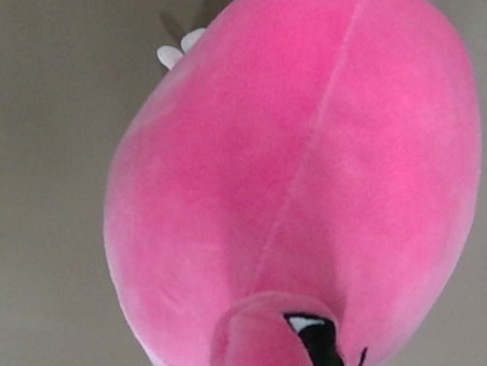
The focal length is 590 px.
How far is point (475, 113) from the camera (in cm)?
21.1
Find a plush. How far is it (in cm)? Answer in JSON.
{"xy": [294, 185], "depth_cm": 17.4}
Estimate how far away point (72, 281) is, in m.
0.68
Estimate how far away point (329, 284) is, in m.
0.17
